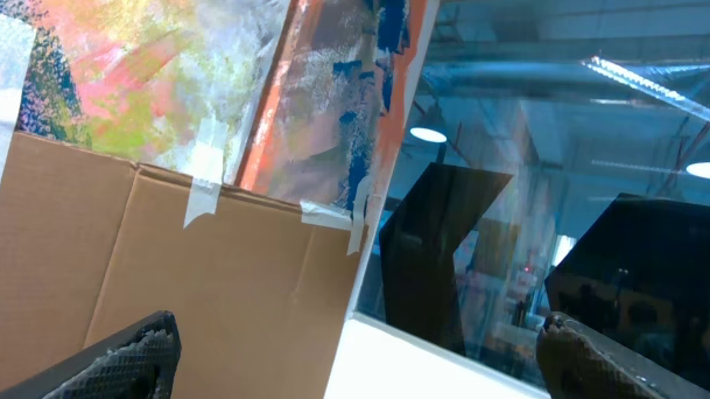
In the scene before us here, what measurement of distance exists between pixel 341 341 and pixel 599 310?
582mm

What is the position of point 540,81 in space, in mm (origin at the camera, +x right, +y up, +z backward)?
(423, 270, -858)

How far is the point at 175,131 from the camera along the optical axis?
521 millimetres

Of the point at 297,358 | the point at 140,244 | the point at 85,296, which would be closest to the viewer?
the point at 85,296

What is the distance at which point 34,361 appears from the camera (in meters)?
0.43

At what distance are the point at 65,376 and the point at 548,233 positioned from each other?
34.58 inches

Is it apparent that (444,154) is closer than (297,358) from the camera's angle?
No

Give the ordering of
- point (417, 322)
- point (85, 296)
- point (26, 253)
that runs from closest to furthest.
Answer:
1. point (26, 253)
2. point (85, 296)
3. point (417, 322)

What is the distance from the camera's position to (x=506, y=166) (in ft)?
2.86

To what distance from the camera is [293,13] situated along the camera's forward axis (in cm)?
65.1

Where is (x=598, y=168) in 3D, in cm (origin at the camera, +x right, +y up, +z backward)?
(50.7, 6.4, -78.0)

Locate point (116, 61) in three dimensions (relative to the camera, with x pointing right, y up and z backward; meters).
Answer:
(-0.286, 0.165, -0.450)

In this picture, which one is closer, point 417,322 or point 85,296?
point 85,296

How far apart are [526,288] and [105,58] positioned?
0.84 meters

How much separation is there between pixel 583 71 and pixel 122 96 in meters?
0.87

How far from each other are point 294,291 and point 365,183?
309mm

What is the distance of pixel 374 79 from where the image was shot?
0.88 m

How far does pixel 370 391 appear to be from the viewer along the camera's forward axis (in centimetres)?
90.5

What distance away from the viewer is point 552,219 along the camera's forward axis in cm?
80.8

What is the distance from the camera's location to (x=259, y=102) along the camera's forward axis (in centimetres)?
63.3

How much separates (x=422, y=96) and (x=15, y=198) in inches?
33.66

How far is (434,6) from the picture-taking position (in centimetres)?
102.2

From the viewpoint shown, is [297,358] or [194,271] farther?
[297,358]
